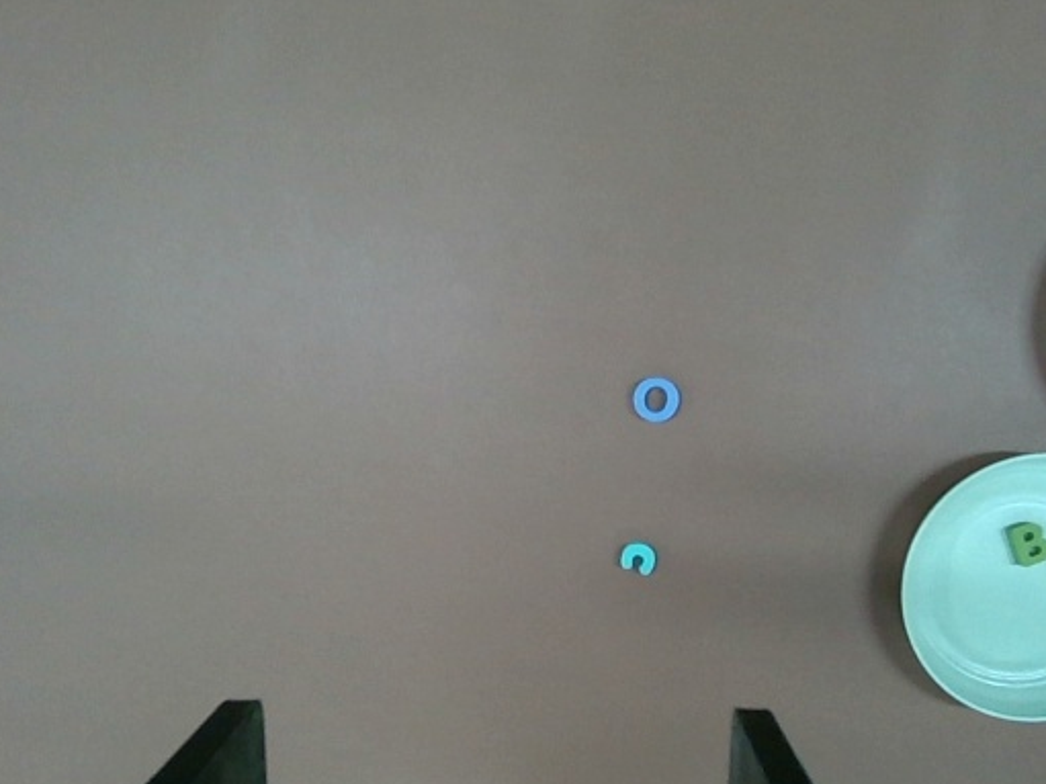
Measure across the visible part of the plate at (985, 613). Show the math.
True span ≈ 19.7 cm
Opposite edges: (1041, 455), (1041, 719)
Apparent span = 719 − 455 = 264 px
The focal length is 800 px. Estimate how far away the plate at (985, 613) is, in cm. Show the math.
Distance from the camera = focal length × true span / apparent span = 800 × 19.7 / 264 = 59.7 cm
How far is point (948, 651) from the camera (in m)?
0.591
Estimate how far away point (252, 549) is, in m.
0.605
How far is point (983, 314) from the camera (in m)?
0.574
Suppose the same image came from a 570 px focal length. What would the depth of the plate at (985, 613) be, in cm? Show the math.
Distance from the camera = focal length × true span / apparent span = 570 × 19.7 / 264 = 42.5 cm
